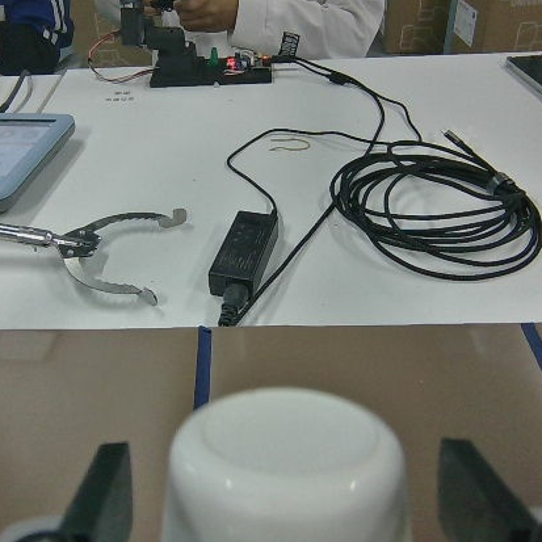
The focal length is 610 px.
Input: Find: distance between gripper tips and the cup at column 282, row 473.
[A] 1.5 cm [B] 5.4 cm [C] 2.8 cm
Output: [B] 5.4 cm
